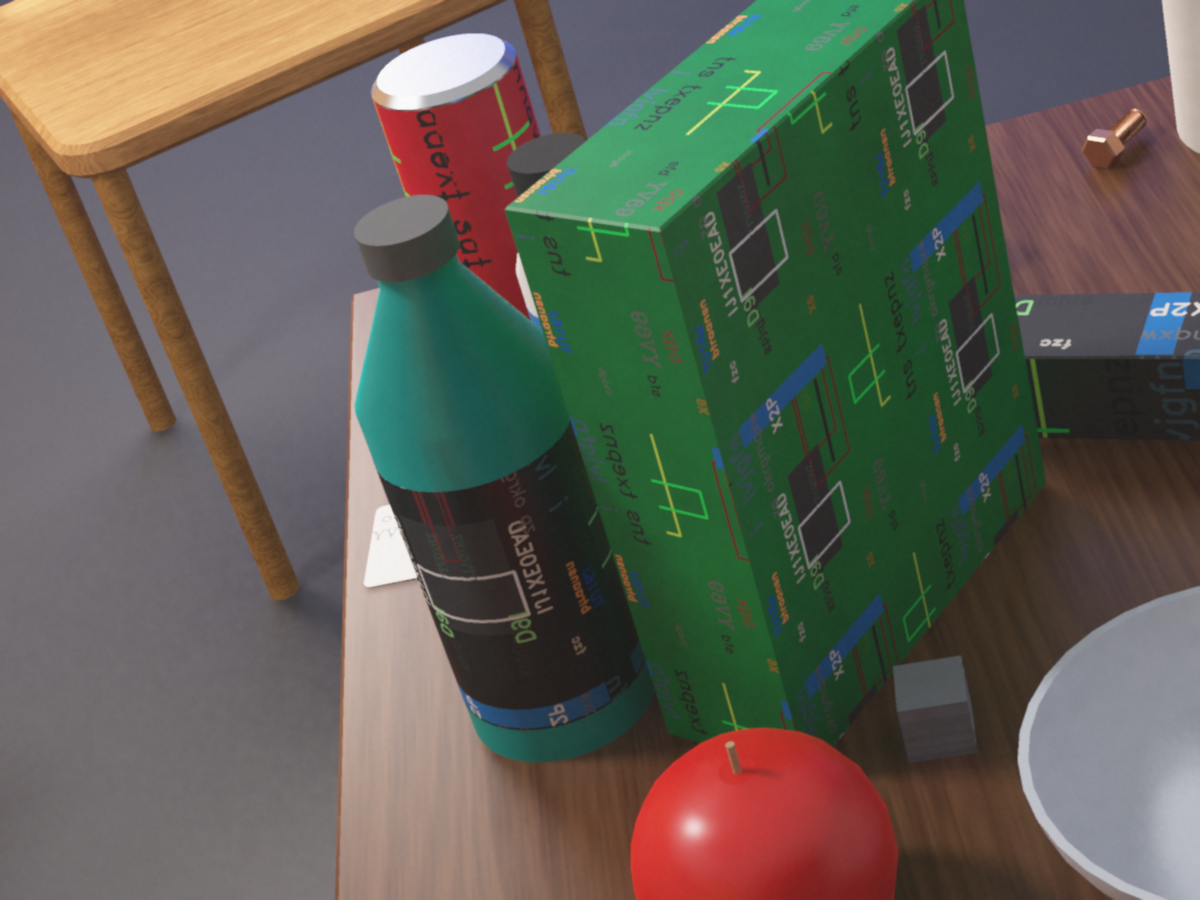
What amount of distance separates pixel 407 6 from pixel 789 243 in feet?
3.841

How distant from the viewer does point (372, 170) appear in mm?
2628

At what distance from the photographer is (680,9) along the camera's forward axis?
110.03 inches

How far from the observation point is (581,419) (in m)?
0.664

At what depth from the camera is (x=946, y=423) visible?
2.406ft

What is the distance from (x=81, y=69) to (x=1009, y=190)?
3.492ft

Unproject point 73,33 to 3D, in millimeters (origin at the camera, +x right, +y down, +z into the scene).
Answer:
(-461, -365, 1903)

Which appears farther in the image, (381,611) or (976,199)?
(381,611)

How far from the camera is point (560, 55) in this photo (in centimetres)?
183.7

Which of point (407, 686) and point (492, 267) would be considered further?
point (492, 267)

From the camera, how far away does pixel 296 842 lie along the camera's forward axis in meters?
1.662

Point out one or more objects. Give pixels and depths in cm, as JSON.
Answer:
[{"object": "box", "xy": [790, 354], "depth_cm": 65.2}, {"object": "bottle", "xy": [493, 497], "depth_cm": 68.1}]

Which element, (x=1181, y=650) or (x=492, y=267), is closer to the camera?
(x=1181, y=650)

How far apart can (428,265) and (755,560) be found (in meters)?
0.133

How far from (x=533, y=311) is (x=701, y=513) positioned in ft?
0.613

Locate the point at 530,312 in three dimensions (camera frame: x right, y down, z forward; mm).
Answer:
(-26, -52, 823)

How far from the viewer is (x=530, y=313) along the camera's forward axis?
2.701 ft

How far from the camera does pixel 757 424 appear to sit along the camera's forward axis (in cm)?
64.5
